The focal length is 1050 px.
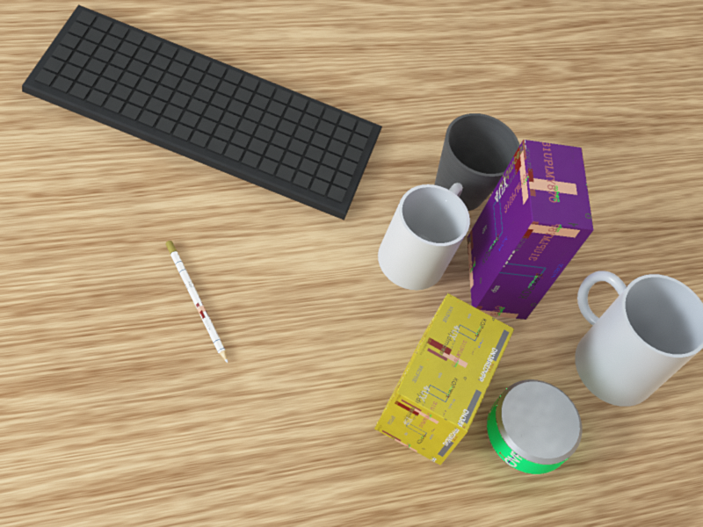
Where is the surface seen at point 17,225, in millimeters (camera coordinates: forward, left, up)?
(1007, 320, 37)

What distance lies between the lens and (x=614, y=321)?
38.76 inches

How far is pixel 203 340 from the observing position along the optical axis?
3.238 feet

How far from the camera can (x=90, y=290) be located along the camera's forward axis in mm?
989

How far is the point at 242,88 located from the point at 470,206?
27.7 centimetres

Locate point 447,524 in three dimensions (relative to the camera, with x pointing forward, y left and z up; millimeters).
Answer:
(945, -86, -235)

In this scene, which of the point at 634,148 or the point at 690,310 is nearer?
the point at 690,310

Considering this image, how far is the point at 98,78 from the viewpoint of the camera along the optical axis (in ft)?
3.61

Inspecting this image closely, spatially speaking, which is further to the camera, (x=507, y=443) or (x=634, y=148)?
(x=634, y=148)

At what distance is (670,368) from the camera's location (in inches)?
38.46

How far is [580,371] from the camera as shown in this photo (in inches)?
41.46

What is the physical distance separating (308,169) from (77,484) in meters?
0.40

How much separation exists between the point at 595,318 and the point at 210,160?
1.386 feet

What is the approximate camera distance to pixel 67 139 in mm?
1071

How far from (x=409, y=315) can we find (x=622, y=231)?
283 mm

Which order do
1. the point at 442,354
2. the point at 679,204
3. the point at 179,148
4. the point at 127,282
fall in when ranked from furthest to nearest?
1. the point at 679,204
2. the point at 179,148
3. the point at 127,282
4. the point at 442,354

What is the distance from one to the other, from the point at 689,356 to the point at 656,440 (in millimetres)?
118

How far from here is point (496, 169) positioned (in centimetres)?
112.3

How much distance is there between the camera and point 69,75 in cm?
109.1

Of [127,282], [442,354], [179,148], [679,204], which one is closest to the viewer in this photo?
[442,354]

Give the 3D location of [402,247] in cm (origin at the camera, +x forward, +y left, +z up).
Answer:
(101.8, -5.0, 1.6)

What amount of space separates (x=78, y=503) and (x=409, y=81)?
60.5cm
